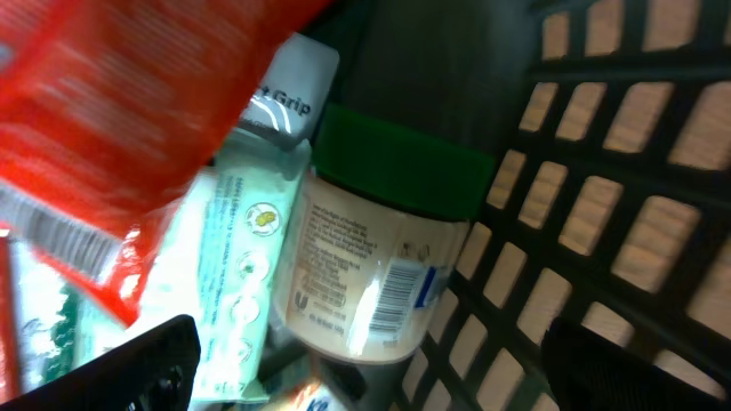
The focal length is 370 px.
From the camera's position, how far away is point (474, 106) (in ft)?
0.570

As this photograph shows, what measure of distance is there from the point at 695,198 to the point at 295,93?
0.452ft

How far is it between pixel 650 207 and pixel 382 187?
0.258ft

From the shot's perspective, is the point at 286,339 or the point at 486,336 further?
the point at 286,339

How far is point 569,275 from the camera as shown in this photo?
12.6 centimetres

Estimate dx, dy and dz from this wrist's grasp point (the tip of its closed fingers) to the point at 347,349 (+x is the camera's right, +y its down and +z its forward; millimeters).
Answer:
(-6, 15, 31)

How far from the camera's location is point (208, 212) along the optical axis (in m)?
0.135

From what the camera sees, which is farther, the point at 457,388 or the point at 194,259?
the point at 457,388

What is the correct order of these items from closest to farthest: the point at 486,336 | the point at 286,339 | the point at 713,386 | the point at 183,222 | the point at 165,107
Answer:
1. the point at 713,386
2. the point at 165,107
3. the point at 183,222
4. the point at 486,336
5. the point at 286,339

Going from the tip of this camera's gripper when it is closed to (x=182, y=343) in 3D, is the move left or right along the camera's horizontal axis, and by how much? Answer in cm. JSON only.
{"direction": "left", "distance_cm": 4.6}

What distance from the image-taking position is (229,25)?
11.0 cm

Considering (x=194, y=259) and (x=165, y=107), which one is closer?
(x=165, y=107)

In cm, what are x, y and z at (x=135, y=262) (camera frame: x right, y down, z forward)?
(-7.4, 1.8, 11.7)

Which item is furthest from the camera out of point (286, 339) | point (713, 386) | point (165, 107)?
point (286, 339)

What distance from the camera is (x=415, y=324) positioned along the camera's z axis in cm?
13.3

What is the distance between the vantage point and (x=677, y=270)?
9.7 centimetres

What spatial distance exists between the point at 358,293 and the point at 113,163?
8.3 cm

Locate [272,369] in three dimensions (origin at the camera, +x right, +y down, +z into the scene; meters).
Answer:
(-0.051, 0.087, 0.198)

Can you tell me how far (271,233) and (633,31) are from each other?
0.466 ft

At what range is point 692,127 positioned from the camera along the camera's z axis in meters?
0.102

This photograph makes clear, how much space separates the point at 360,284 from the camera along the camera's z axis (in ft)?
0.395

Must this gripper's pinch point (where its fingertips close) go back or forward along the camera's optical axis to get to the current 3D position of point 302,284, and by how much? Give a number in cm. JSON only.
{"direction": "forward", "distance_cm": 3.3}

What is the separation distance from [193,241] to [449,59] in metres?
0.131

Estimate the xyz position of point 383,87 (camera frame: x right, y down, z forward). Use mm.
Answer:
(7, -53, 166)

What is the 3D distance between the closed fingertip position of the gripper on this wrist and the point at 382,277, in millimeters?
27

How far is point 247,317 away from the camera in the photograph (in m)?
0.147

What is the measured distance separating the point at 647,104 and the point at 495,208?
0.228 feet
